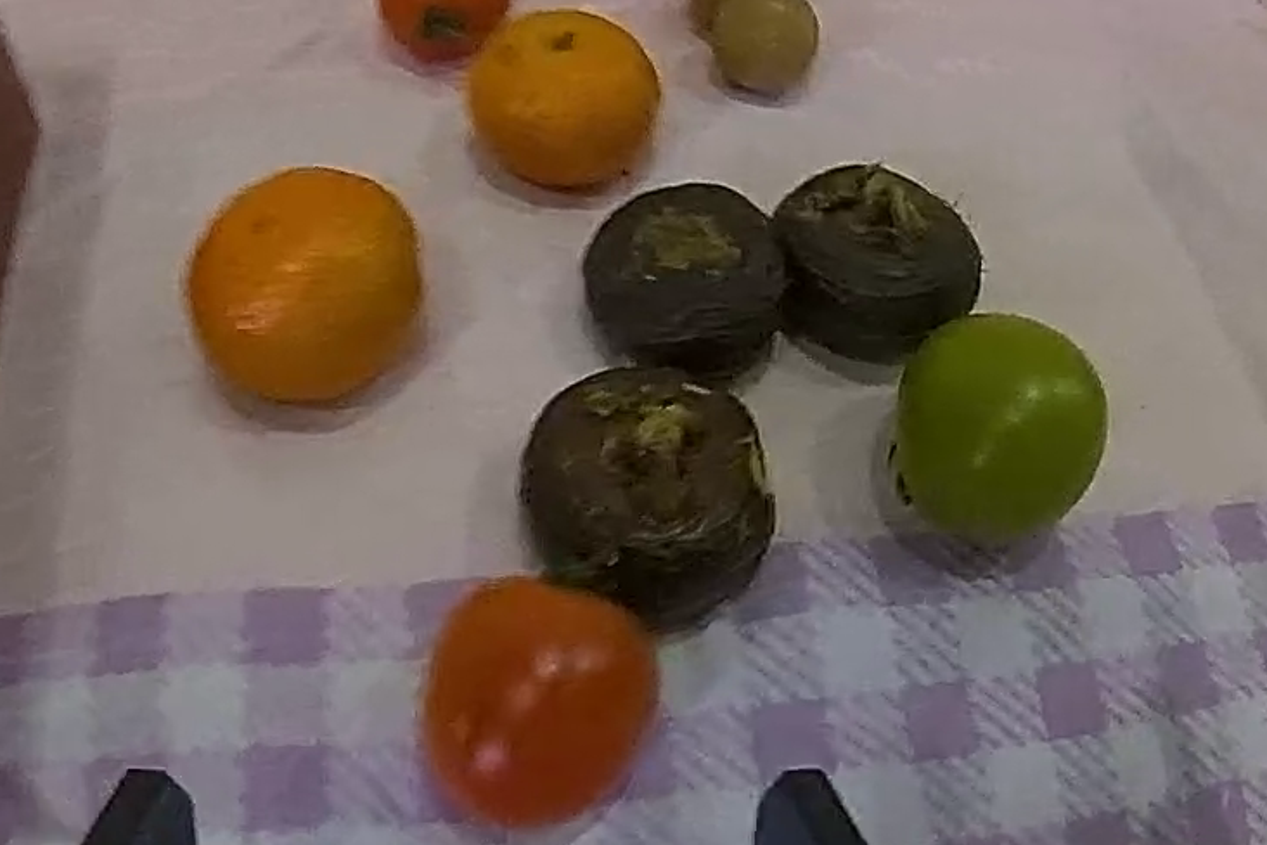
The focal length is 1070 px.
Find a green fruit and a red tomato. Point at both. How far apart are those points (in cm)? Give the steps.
Green fruit: pixel (1001, 425), depth ~ 14.7 cm
Red tomato: pixel (539, 707), depth ~ 13.4 cm
Gap in the image plane ~ 8.1 cm
Depth gap = 14.7 - 13.4 = 1.3 cm
Straight-line distance = sqrt(gap in the image plane**2 + depth gap**2) = sqrt(8.1**2 + 1.3**2) = 8.2 cm
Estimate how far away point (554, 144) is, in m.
0.19
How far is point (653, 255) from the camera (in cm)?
17.5
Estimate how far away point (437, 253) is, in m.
0.20
